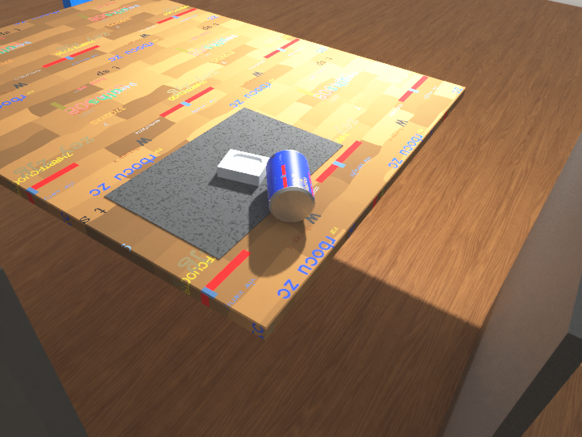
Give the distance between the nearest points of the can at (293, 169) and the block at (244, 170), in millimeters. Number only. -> 12
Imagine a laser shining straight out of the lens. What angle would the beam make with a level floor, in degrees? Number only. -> 41
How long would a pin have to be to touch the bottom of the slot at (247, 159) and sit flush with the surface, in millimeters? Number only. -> 4
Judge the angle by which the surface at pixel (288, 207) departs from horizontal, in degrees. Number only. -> 90
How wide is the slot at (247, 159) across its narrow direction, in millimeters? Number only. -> 25
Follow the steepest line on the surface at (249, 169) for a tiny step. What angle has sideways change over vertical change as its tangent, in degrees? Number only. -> 90
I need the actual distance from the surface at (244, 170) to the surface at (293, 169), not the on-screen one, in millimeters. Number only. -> 117
